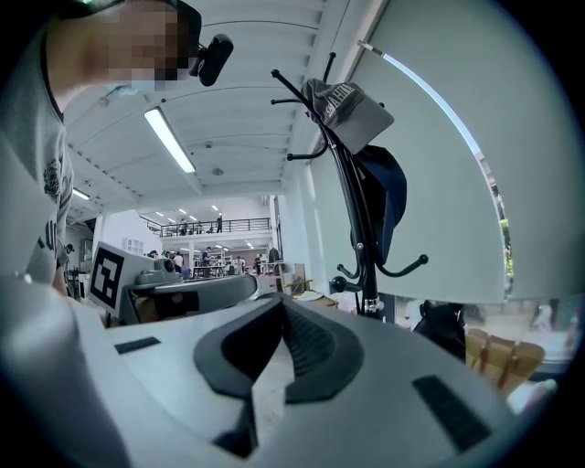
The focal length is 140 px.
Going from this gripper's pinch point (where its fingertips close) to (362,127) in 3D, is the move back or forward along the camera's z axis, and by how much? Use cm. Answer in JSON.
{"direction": "forward", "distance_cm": 10.3}

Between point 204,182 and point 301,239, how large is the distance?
2486mm

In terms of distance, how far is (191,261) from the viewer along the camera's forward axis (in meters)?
3.351

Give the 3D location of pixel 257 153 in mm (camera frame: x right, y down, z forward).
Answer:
(-528, -1419, 2229)

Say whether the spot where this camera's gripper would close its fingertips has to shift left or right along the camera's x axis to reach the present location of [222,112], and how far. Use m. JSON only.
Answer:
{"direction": "left", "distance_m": 0.823}

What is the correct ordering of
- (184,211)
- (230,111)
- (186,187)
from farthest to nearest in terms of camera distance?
(184,211) → (186,187) → (230,111)

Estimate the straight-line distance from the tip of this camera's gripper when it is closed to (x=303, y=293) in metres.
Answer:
1.600

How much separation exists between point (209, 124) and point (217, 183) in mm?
1550

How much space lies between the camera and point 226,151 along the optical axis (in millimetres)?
2042

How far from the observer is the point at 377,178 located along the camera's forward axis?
0.225 meters

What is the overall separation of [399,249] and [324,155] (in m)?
1.415

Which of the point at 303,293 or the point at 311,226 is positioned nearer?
the point at 303,293

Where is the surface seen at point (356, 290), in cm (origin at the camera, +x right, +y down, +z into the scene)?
(10.9, 8.9, 19.3)

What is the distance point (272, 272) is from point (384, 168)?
11.027ft

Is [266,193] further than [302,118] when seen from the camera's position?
Yes

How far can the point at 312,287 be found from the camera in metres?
1.785

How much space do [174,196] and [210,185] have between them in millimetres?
959

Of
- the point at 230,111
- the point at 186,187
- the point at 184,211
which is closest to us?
the point at 230,111

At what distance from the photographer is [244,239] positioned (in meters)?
3.515

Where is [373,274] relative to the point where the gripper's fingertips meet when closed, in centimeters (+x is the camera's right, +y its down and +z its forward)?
(17.9, 3.0, 13.7)

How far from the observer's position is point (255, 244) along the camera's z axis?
3628 mm

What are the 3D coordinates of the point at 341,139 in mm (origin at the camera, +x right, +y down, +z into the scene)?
(127, -219, 275)

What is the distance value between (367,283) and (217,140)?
2.491m

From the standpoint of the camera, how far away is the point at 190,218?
338.2cm

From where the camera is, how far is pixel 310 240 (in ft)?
6.258

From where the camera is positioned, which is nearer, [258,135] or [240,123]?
[240,123]

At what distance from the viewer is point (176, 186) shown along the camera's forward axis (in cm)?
262.9
